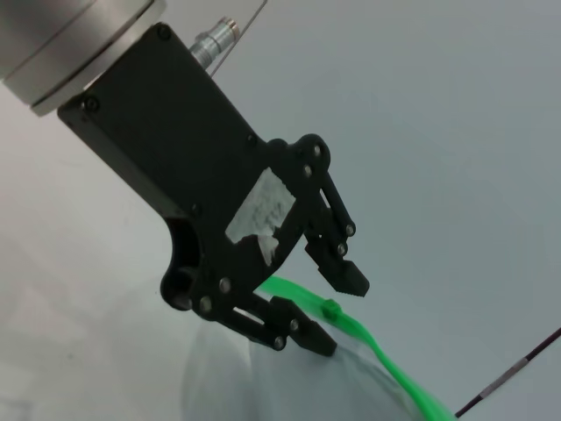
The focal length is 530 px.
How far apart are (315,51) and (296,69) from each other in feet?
0.077

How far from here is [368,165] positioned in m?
0.464

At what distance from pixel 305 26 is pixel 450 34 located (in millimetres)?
131

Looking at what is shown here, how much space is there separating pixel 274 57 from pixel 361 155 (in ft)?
0.423

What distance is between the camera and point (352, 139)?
1.545ft

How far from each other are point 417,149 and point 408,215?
5.5 centimetres

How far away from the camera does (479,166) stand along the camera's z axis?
42.1 centimetres

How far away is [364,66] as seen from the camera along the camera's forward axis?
464mm

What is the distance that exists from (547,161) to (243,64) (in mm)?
286

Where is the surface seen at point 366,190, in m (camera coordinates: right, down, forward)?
(0.071, -0.018, 0.466)

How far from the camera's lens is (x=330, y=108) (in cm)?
48.0

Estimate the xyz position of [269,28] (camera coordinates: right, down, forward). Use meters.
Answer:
(-0.016, -0.173, 0.504)

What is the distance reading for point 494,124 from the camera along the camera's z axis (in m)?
0.416

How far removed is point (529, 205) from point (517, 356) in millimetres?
116

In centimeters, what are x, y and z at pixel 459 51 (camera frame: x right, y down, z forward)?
(13.9, -12.8, 42.8)

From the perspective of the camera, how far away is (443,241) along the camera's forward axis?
1.430 feet

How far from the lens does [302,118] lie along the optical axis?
1.620 feet

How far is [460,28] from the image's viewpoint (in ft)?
1.403
